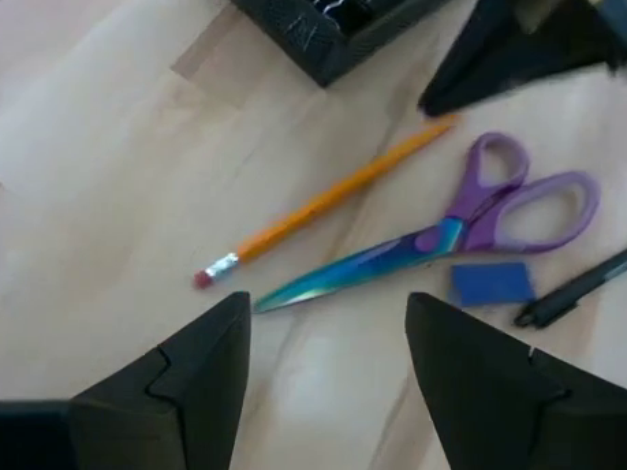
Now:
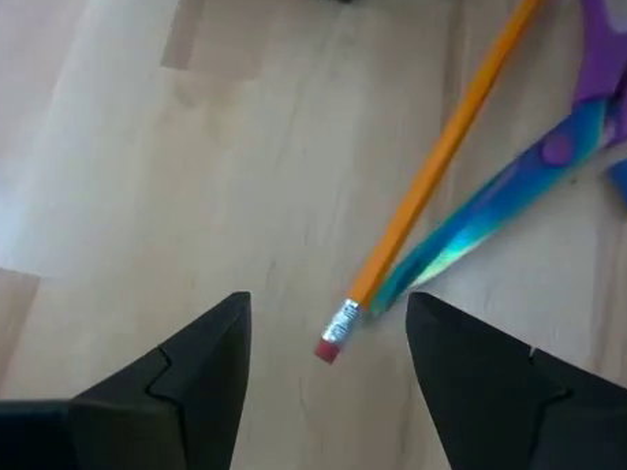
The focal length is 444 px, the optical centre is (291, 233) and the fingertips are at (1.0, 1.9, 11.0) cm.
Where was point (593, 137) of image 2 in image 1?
[448, 243]
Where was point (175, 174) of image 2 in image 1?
[149, 151]
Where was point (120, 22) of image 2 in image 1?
[150, 23]
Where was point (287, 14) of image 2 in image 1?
[279, 76]
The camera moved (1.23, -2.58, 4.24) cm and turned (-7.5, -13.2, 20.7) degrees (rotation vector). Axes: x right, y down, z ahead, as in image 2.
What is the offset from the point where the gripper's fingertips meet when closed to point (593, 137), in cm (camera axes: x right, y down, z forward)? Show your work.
Same point in image 1: (448, 243)
Lens distortion: small
Without the rotation = (448, 243) rotated by (7.5, 13.2, -20.7) degrees = (558, 99)
Shift in y = 99 − 137 = -38 px
Pixels from centre = 99 − 233 = -134 px
Depth = (focal length × move down − pixels from centre × move ahead) / shift = (444 × (-2.58) − (-134) × 4.24) / (-38) = (-1145.52 − (-568.16)) / (-38) = -577.36 / (-38) = 15.2 cm
Right of the camera ≈ 10.5 cm
Down from the camera ≈ -3.4 cm
Offset = (right, down, depth) − fingertips = (10.5, -3.4, 15.2) − (1.0, 1.9, 11.0) = (9.5, -5.3, 4.2) cm
Between the fingers? no
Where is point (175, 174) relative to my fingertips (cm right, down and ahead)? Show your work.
Same point in image 1: (149, 151)
Lens distortion: small
Without the rotation = (149, 151) rotated by (7.5, 13.2, -20.7) degrees = (222, 133)
Shift in x = 222 − 175 = 47 px
Pixels from centre = 222 − 291 = -69 px
Depth = (focal length × move right − pixels from centre × move ahead) / shift = (444 × 1.23 − (-69) × 4.24) / 47 = (546.12 − (-292.56)) / 47 = 838.68 / 47 = 17.8 cm
Right of the camera = (x − centre x) × depth / focal length = (175 − 291) × 17.8 / 444 = -4.7 cm
Down from the camera = (y − centre y) × depth / focal length = (174 − 233) × 17.8 / 444 = -2.4 cm
Offset = (right, down, depth) − fingertips = (-4.7, -2.4, 17.8) − (1.0, 1.9, 11.0) = (-5.7, -4.3, 6.8) cm
Between the fingers? no
